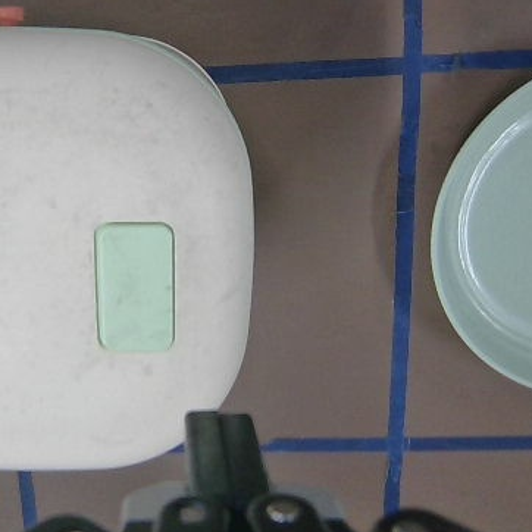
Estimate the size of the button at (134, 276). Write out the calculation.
Real size: about 4.4 cm
Edges: (133, 223), (136, 351)
Size in the image = sqrt((136 - 133)^2 + (351 - 223)^2) = 128 px
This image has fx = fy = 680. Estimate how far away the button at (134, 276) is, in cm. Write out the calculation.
Depth = focal length * real size / size in the image = 680 * 4.4 / 128 = 23.4 cm
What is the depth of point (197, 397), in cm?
23.6
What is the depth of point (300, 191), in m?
0.397
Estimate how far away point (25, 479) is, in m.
0.461
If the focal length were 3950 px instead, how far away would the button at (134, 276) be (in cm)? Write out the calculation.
Depth = focal length * real size / size in the image = 3950 * 4.4 / 128 = 135.8 cm
